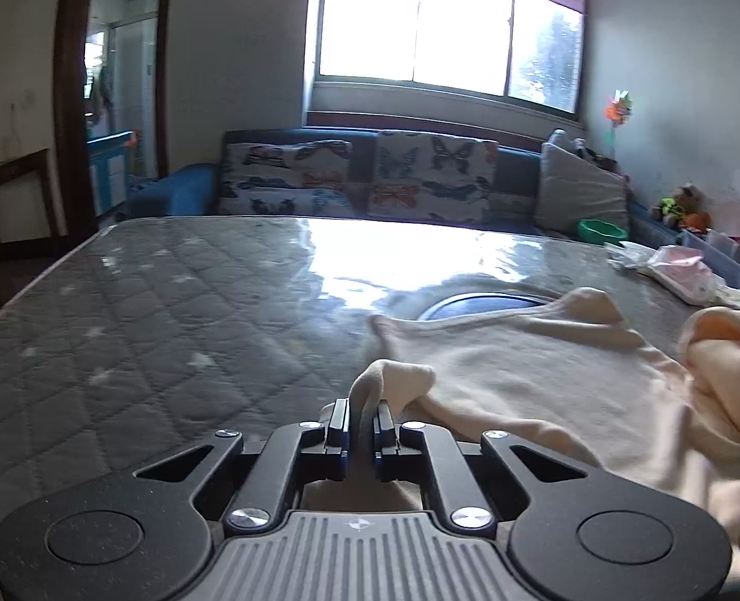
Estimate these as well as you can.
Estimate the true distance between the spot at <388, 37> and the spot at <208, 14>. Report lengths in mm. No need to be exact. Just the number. 1300
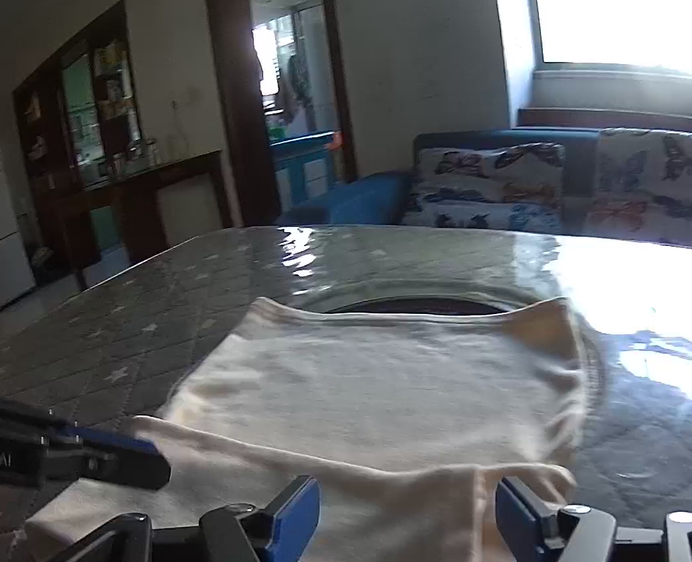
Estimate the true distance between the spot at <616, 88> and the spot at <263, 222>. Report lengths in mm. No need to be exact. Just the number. 2174
